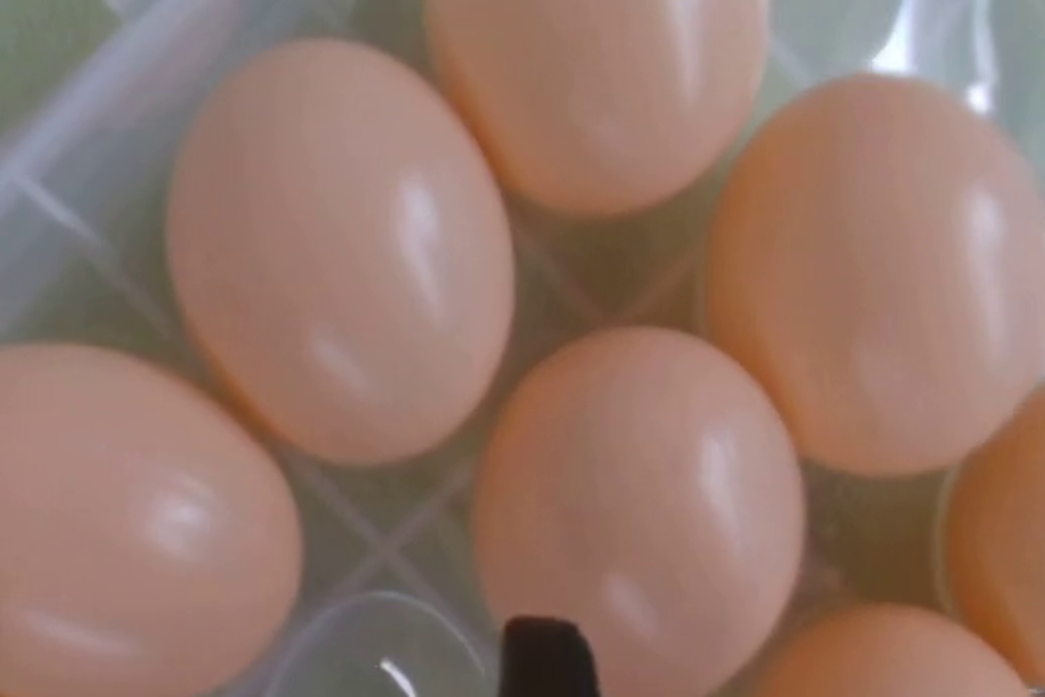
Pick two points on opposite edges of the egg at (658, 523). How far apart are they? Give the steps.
Real span ≈ 4.4 cm
Edges: (507, 407), (780, 617)
Span in pixels = √((780 - 507)² + (617 - 407)²) = 344 px
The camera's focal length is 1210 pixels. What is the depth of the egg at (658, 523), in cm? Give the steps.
Distance from the camera = focal length × real span / span in pixels = 1210 × 4.4 / 344 = 15.5 cm
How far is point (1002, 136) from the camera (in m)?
0.154
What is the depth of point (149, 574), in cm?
14.1
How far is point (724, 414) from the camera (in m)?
0.148
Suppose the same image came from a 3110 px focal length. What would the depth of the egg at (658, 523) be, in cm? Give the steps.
Distance from the camera = focal length × real span / span in pixels = 3110 × 4.4 / 344 = 39.8 cm
